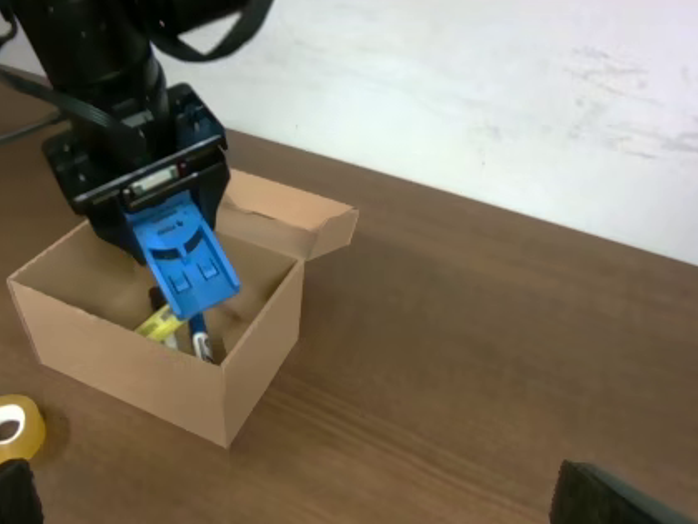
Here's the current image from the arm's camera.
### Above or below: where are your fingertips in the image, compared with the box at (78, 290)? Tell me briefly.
The fingertips appear below the box at (78, 290) in the image.

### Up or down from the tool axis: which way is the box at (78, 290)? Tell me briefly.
Move down.

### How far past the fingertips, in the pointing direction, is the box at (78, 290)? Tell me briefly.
0.369 meters from the fingertips.

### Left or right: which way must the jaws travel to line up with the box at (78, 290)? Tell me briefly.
Looks like left.

